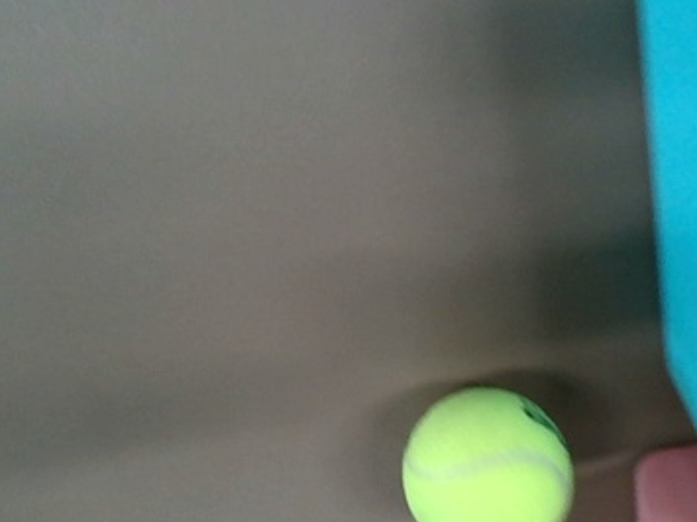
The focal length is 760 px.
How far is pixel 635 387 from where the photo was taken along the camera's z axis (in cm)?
31.7

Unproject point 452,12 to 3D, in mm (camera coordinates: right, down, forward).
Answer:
(36, -85, 267)

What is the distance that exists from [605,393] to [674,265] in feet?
0.258

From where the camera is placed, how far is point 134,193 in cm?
29.3

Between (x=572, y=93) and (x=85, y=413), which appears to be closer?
(x=572, y=93)

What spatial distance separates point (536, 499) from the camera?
27.9cm

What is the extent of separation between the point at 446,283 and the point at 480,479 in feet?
0.255

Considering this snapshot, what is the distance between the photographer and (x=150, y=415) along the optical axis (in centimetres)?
32.6

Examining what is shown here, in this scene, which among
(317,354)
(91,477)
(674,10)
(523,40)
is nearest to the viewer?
(674,10)

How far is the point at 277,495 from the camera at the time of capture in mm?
340

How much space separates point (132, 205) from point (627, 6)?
0.193 meters

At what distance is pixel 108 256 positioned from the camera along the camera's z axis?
302 mm

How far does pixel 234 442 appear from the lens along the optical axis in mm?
331

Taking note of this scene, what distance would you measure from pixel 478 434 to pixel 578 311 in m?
0.068

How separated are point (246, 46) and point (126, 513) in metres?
0.211

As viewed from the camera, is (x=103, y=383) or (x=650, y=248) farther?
(x=103, y=383)

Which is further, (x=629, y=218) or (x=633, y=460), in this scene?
(x=633, y=460)

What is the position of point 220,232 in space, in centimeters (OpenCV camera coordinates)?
(-4.8, -1.0, 29.7)

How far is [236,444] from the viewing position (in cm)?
33.1

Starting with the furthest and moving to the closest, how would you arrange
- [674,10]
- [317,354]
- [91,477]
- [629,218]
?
[91,477] > [317,354] > [629,218] > [674,10]

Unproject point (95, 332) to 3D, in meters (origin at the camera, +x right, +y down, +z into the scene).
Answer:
(-0.101, 0.029, 0.313)

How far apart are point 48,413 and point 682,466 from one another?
0.885ft

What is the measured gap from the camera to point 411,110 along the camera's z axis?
27.9 centimetres
